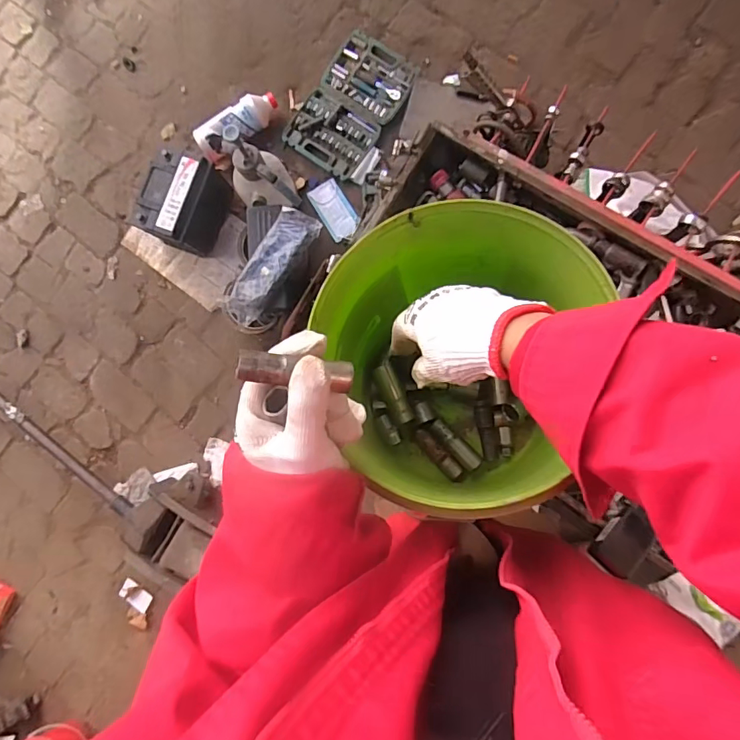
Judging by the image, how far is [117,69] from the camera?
146.7 cm

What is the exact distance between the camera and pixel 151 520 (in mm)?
1233

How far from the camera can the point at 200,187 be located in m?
1.296

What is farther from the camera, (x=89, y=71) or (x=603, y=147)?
(x=89, y=71)

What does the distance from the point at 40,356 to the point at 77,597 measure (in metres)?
0.709

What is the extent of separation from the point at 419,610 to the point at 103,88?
5.714ft

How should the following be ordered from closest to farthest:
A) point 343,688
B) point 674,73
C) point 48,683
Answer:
point 343,688
point 674,73
point 48,683

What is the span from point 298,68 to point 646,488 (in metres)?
1.526

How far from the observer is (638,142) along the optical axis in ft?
4.134

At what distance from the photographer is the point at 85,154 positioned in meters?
1.459

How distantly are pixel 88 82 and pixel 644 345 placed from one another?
1.790 m

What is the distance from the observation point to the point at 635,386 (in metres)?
0.262

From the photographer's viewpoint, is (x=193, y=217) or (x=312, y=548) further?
(x=193, y=217)

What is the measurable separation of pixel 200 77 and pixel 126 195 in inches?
16.07

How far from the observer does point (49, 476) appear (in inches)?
55.82

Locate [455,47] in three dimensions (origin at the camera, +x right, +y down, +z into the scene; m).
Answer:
(0.229, -0.867, 1.316)

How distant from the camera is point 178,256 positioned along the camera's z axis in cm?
143.0

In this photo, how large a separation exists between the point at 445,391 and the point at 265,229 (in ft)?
2.610

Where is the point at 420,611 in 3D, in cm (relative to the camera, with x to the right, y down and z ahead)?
(3.5, 16.7, 33.9)

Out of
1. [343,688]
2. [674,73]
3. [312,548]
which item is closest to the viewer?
[343,688]

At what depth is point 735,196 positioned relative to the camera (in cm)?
121.6

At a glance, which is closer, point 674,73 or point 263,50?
point 674,73

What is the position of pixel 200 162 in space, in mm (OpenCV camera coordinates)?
(-443, -543, 1280)
